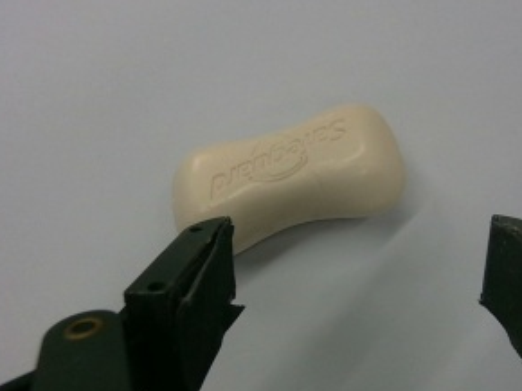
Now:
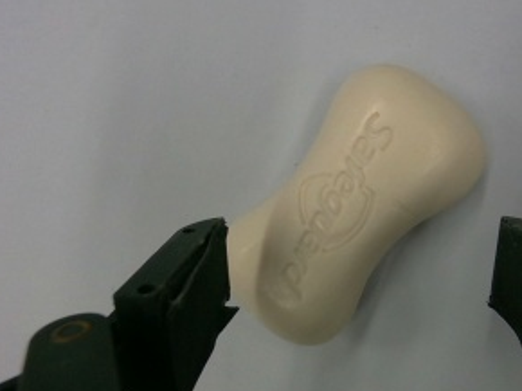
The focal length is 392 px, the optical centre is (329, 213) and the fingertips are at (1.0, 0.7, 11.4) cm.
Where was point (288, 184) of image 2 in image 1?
[260, 134]
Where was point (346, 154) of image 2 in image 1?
[308, 131]
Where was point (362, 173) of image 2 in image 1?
[309, 146]
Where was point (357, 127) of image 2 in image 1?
[325, 126]
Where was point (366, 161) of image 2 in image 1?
[317, 141]
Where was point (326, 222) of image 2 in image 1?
[266, 162]
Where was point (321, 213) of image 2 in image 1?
[266, 155]
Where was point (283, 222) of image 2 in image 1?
[240, 150]
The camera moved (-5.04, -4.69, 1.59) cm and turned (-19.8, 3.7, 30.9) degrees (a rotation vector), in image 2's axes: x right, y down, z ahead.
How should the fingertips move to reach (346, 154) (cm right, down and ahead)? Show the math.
Match in image 1: (308, 131)
Lens distortion: small
Without the rotation = (308, 131) rotated by (19.8, -3.7, -30.9) degrees = (194, 12)
Disparity in x = 194 − 346 = -152 px
Pixels from centre = 194 − 329 = -135 px
Depth = (focal length × move right − pixels from centre × move ahead) / disparity = (392 × (-5.04) − (-135) × 1.59) / (-152) = (-1975.68 − (-214.65)) / (-152) = -1761.03 / (-152) = 11.6 cm
Right of the camera = (x − centre x) × depth / focal length = (346 − 329) × 11.6 / 392 = 0.5 cm
Down from the camera = (y − centre y) × depth / focal length = (154 − 213) × 11.6 / 392 = -1.7 cm
Offset = (right, down, depth) − fingertips = (0.5, -1.7, 11.6) − (1.0, 0.7, 11.4) = (-0.5, -2.4, 0.2) cm
Between the fingers? no
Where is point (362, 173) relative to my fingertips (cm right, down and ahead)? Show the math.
Match in image 1: (309, 146)
Lens distortion: small
Without the rotation = (309, 146) rotated by (19.8, -3.7, -30.9) degrees = (206, 28)
Disparity in x = 206 − 362 = -156 px
Pixels from centre = 206 − 329 = -123 px
Depth = (focal length × move right − pixels from centre × move ahead) / disparity = (392 × (-5.04) − (-123) × 1.59) / (-156) = (-1975.68 − (-195.57)) / (-156) = -1780.11 / (-156) = 11.4 cm
Right of the camera = (x − centre x) × depth / focal length = (362 − 329) × 11.4 / 392 = 1.0 cm
Down from the camera = (y − centre y) × depth / focal length = (173 − 213) × 11.4 / 392 = -1.2 cm
Offset = (right, down, depth) − fingertips = (1.0, -1.2, 11.4) − (1.0, 0.7, 11.4) = (0.0, -1.9, 0.0) cm
Between the fingers? maybe
